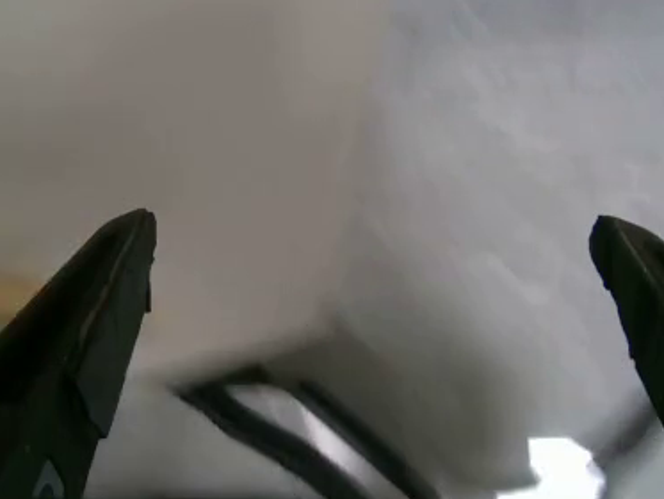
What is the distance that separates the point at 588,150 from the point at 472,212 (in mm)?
156

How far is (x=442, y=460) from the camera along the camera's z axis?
697 millimetres

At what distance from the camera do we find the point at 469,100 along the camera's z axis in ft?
2.341

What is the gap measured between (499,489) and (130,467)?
0.423m

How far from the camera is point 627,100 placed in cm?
68.7

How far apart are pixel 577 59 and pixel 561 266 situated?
0.252 metres

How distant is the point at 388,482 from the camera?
50.1 centimetres

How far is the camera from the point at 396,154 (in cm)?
72.3

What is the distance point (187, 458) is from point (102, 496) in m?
0.091

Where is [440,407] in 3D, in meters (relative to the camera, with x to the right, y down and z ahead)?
(0.130, 0.191, 0.701)

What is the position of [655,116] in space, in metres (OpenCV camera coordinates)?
(0.385, -0.158, 0.682)

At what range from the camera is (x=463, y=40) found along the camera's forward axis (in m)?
0.716

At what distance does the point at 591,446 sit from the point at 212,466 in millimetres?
440

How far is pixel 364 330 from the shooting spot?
72.0cm

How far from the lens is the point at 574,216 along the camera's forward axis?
68.9 cm

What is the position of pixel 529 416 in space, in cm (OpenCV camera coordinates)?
(23.2, 19.6, 68.1)

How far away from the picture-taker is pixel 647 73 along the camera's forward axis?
2.249 feet

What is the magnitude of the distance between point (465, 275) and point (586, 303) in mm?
144
